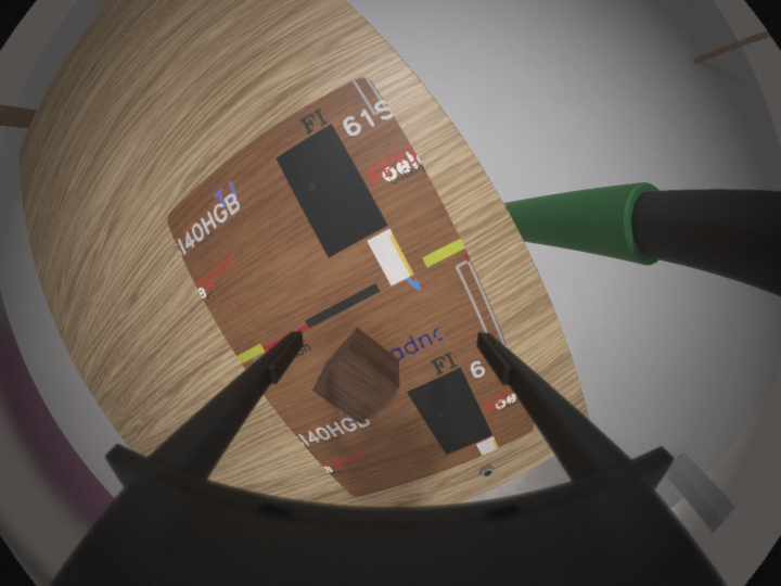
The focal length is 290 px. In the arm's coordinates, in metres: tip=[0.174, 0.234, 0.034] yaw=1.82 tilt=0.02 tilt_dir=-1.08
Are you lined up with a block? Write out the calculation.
Block: at (358, 377)
Going straight down, the gripper lands at: (393, 283)
Error right in the picture ≈ -0.026 m
Error up in the picture ≈ -0.065 m
Picture right, in the arm's axes = (cos(yaw), sin(yaw)) = (cos(1.82), sin(1.82)) = (-0.247, 0.969)
Picture up, in the arm's axes = (-sin(yaw), cos(yaw)) = (-0.969, -0.247)
Move = error right × picture right + error up × picture up = -0.026 × (-0.247, 0.969) + (-0.065) × (-0.969, -0.247) = (0.069, -0.009) m
Target = tip + move = (0.174, 0.234) + (0.069, -0.009) = (0.243, 0.225) m
Distance to move = √(0.069² + (-0.009)²) = 0.070 m
Lined up (within 0.02 m)? 0.070 ≥ 0.02, so no
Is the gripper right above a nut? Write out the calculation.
Nut: at (486, 470)
Going straight down, the gripper lands at: (393, 283)
Error right in the picture ≈ 0.118 m
Error up in the picture ≈ -0.230 m
Picture right, in the arm's axes = (cos(yaw), sin(yaw)) = (cos(1.82), sin(1.82)) = (-0.247, 0.969)
Picture up, in the arm's axes = (-sin(yaw), cos(yaw)) = (-0.969, -0.247)
Move = error right × picture right + error up × picture up = 0.118 × (-0.247, 0.969) + (-0.230) × (-0.969, -0.247) = (0.194, 0.171) m
Target = tip + move = (0.174, 0.234) + (0.194, 0.171) = (0.368, 0.405) m
Distance to move = √(0.194² + 0.171²) = 0.259 m
Lined up (within 0.02 m)? 0.259 ≥ 0.02, so no
